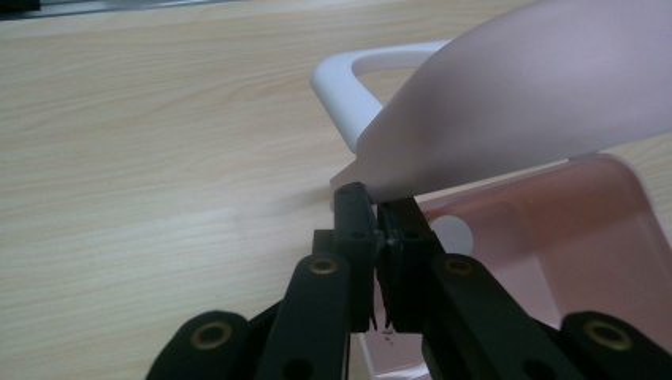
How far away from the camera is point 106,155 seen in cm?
31.2

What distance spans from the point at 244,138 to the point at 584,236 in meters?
0.32

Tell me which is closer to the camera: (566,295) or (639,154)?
(566,295)

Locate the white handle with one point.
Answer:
(349, 89)

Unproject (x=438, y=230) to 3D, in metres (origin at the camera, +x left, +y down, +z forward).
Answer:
(-0.083, 0.033, 0.280)

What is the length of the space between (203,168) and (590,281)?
1.174 ft

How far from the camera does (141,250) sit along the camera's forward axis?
0.978 feet

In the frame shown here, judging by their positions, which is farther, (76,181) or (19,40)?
(19,40)

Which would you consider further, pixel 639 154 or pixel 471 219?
pixel 639 154

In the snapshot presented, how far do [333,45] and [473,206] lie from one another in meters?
0.23

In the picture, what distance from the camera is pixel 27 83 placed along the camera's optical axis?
12.45 inches

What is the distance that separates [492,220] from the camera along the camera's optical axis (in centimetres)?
34.4

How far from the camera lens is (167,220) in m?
0.31

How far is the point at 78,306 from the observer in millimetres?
282

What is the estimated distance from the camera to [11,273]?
11.05 inches

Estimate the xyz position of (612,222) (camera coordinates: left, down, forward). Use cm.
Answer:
(-21.3, 2.5, 26.3)

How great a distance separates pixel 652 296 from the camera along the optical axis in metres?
0.25

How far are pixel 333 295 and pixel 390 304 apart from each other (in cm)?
2.4
